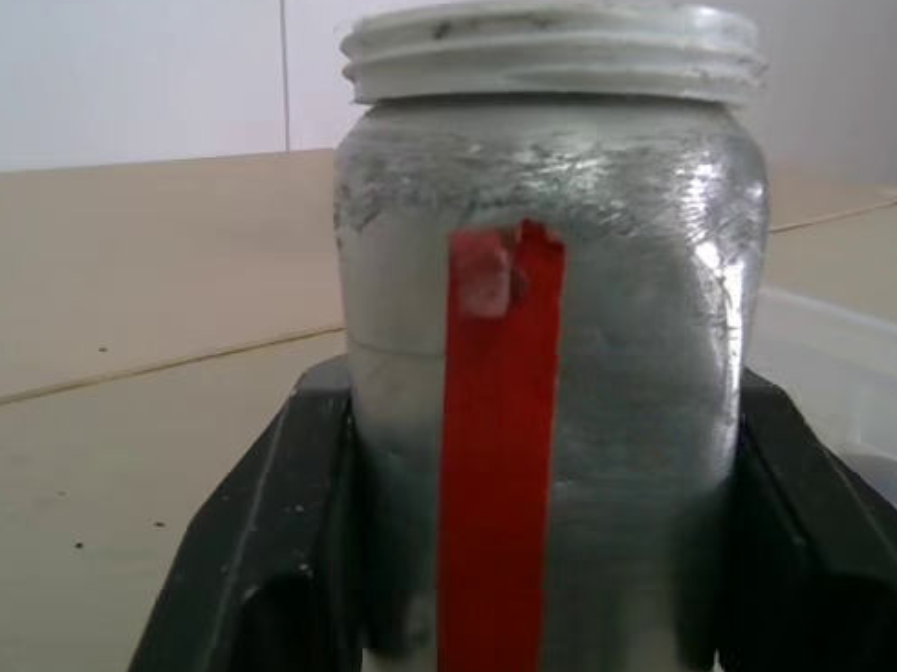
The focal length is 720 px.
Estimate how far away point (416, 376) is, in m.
0.066
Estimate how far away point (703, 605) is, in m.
0.070
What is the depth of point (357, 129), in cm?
7.0
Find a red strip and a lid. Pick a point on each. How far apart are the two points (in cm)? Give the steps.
Red strip: at (506, 275), depth ≈ 5.8 cm
Lid: at (497, 46), depth ≈ 6.0 cm
Offset in the image plane ≈ 1.9 cm
Depth offset = 6.0 - 5.8 = 0.2 cm
Straight-line distance = √(offset in the image plane² + depth offset²) = √(1.9² + 0.2²) = 1.9 cm
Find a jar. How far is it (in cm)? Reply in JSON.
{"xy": [573, 116], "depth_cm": 6.1}
